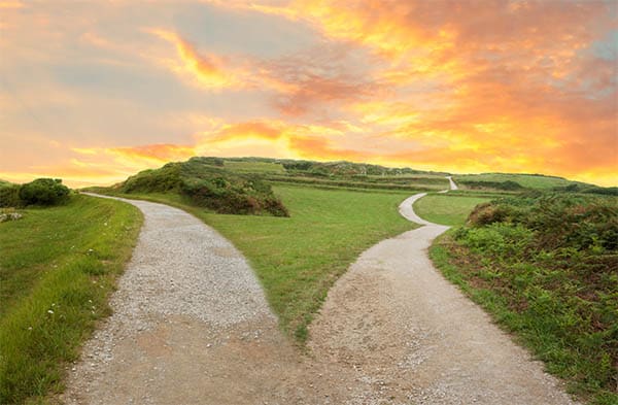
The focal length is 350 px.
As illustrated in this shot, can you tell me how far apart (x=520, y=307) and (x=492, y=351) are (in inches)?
121

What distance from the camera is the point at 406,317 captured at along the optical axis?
35.4ft

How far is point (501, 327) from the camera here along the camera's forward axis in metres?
9.73

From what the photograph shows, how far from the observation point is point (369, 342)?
9445 millimetres

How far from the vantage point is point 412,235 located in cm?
2823

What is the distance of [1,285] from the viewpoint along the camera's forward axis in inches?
526

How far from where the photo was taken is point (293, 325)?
1012cm

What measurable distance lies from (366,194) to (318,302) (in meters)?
60.6

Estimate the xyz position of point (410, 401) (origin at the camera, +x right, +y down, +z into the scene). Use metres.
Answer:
(2.01, 3.94, 6.88)

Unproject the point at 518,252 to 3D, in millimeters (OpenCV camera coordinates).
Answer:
(9206, 2217, 15234)

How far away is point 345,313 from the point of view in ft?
36.8

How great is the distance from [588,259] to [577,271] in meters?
0.71

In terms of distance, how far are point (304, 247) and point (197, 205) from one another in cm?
2048

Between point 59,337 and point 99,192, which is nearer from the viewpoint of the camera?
point 59,337

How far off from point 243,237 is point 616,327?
18.4 m

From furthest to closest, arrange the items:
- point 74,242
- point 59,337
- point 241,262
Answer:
1. point 74,242
2. point 241,262
3. point 59,337

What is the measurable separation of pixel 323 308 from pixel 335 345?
2.29 m

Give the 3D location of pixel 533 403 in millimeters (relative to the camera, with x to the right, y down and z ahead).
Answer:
(4271, 3829, 6613)

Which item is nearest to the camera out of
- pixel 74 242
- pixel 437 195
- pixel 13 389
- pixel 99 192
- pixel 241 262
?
pixel 13 389

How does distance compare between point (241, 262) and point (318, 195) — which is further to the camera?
point (318, 195)

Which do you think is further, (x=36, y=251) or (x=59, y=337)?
(x=36, y=251)

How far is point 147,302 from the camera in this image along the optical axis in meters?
10.9

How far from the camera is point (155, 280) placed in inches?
505
